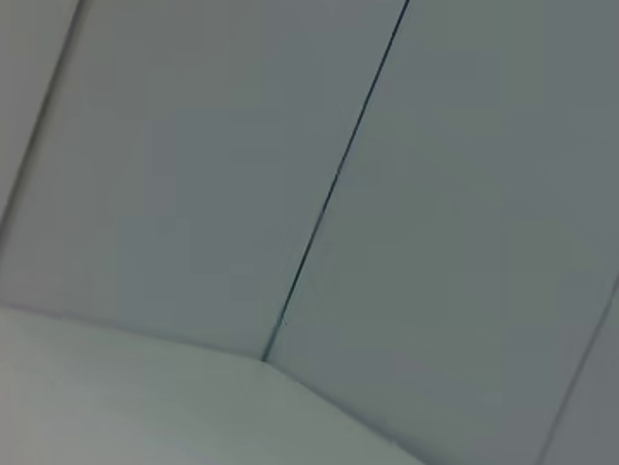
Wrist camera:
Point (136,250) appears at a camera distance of 1145 mm.
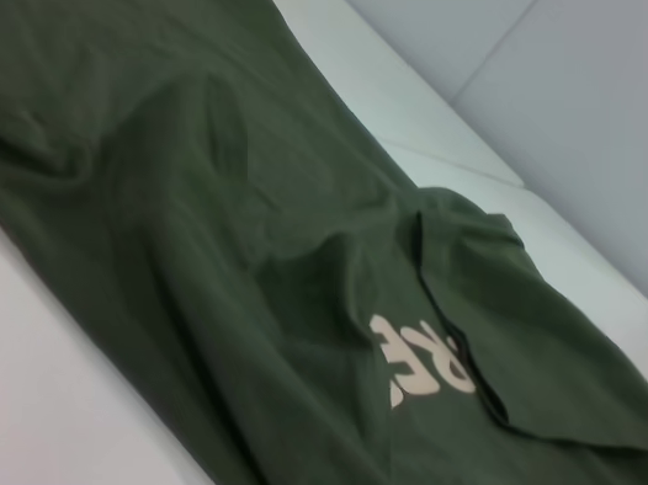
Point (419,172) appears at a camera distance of 700 mm.
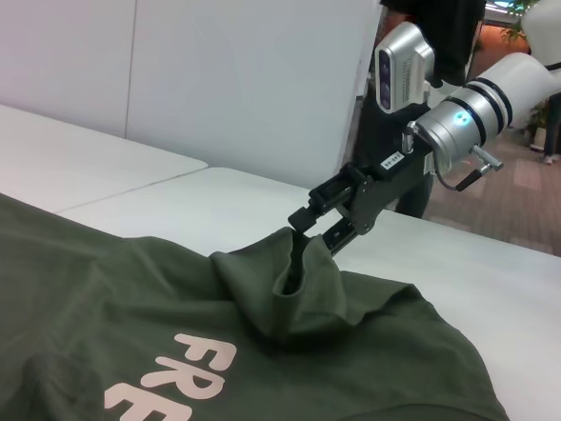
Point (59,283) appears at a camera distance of 465 mm.
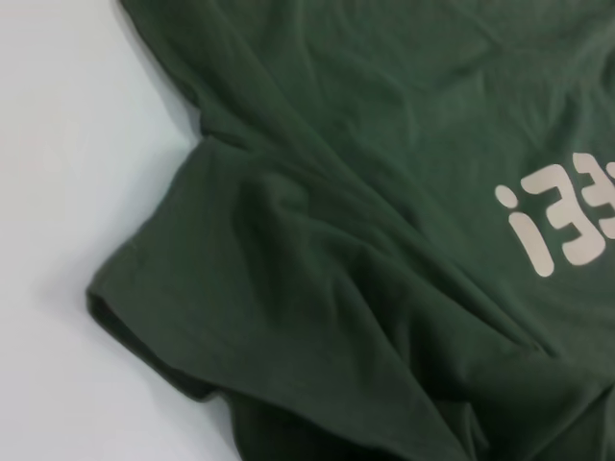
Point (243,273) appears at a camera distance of 231 mm.
